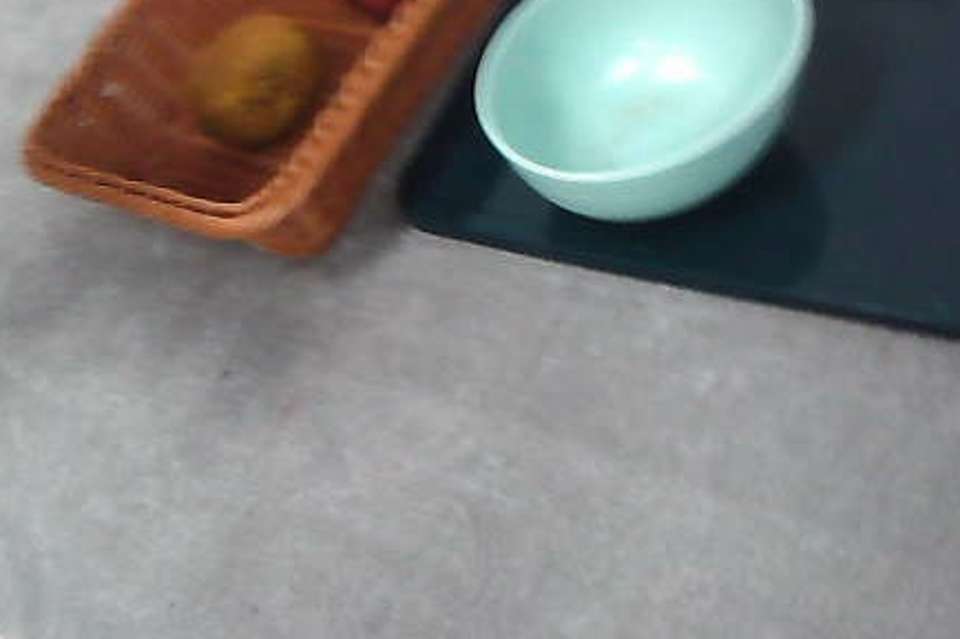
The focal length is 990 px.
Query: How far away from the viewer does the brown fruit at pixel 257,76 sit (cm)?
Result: Roughly 48.0 cm
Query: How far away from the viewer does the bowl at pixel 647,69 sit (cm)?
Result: Roughly 42.5 cm
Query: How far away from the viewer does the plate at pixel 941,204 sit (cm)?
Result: Roughly 35.4 cm
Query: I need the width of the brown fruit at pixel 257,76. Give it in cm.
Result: Roughly 6.9 cm
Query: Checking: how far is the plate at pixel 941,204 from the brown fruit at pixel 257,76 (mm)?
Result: Roughly 301 mm
